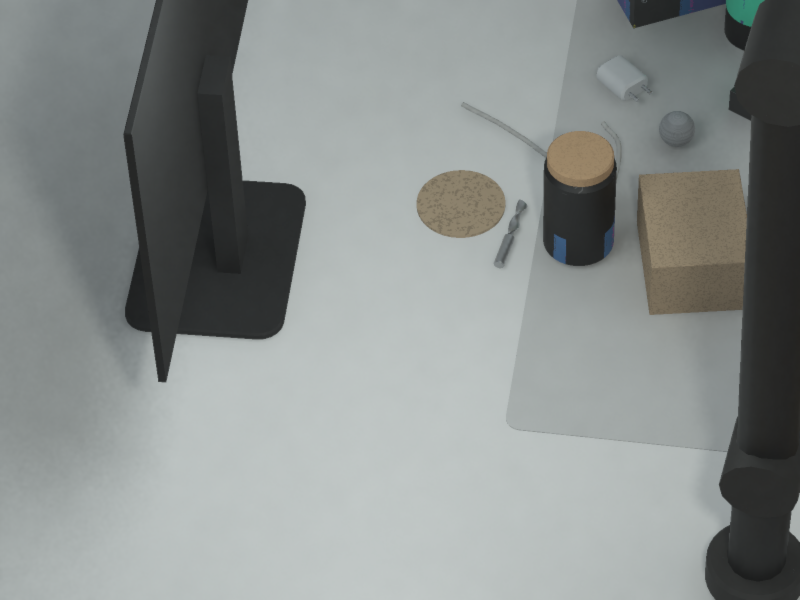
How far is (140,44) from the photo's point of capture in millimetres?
3438

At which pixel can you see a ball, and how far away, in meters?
(677, 129), 3.276 meters

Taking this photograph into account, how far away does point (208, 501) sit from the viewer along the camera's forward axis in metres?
3.005

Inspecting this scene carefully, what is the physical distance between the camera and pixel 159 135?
9.203 ft

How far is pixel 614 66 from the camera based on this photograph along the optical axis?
3.357 m

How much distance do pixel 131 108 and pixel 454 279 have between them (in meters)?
0.601

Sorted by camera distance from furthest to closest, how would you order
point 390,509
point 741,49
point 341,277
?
point 741,49
point 341,277
point 390,509

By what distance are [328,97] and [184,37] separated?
0.489m

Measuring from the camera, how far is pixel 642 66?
3.390 m

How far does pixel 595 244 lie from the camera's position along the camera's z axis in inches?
124.65

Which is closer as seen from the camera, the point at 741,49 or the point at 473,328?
the point at 473,328

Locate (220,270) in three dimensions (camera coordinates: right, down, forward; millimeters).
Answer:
(-191, -31, 3190)

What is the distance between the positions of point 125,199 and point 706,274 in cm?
64.9

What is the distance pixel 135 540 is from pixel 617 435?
499mm

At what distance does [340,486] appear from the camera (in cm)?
301.2

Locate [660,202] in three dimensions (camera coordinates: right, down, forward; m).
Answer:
(0.274, -0.103, 3.149)

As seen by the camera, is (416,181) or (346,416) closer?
(346,416)

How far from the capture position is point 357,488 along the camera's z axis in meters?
3.010
